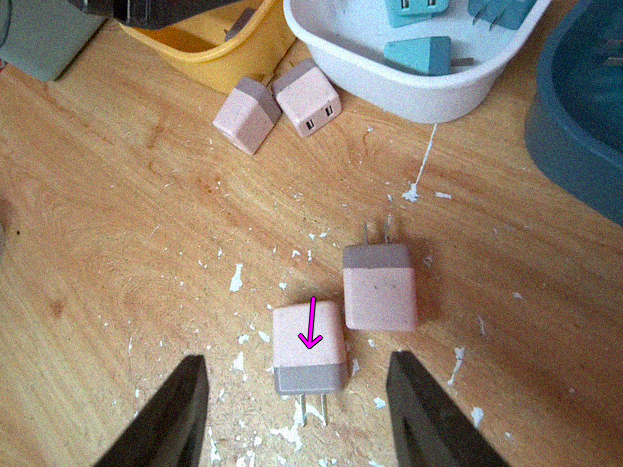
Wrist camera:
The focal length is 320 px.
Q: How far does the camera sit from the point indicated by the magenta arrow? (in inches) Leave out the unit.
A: 7
